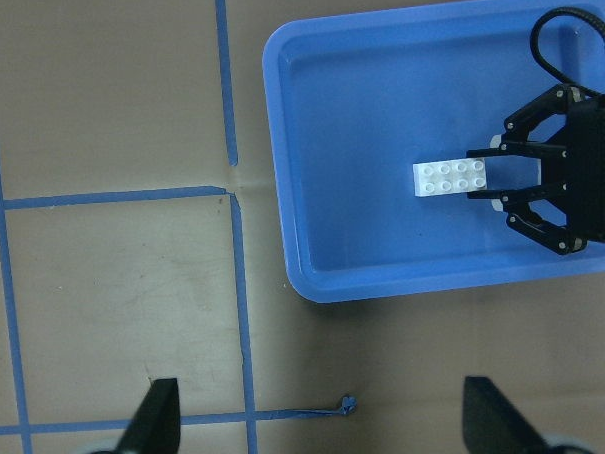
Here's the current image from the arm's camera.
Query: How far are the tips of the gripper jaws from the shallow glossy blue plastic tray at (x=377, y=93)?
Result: 0.357 m.
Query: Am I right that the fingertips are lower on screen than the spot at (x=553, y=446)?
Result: No.
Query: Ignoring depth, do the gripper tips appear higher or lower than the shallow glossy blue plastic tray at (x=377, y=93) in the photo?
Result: Lower.
